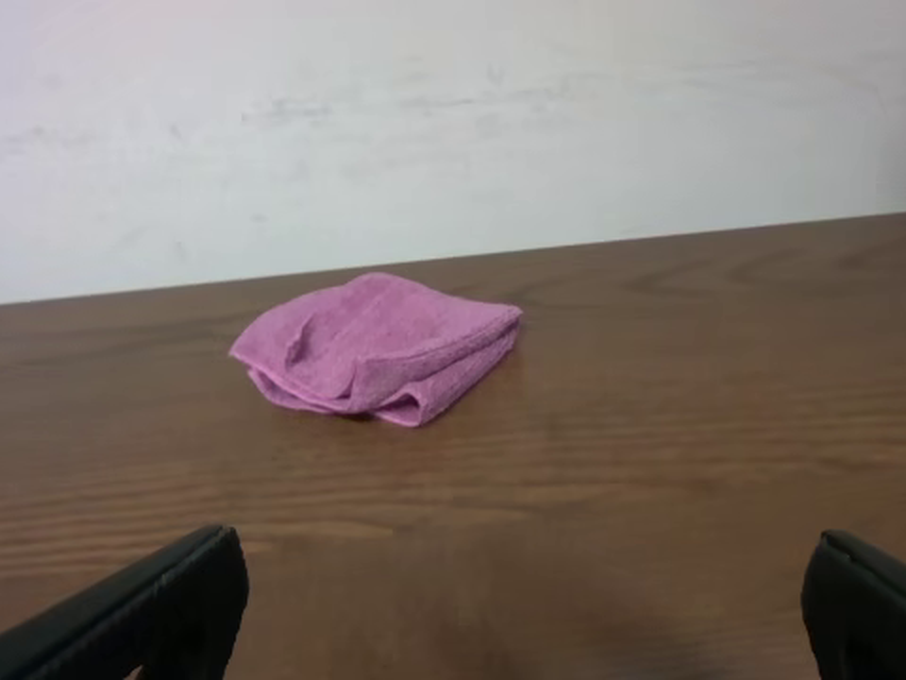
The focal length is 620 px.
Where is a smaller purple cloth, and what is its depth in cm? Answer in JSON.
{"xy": [410, 356], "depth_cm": 39.7}
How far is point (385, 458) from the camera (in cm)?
37.3
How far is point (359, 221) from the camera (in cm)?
62.5
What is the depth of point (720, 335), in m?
0.470
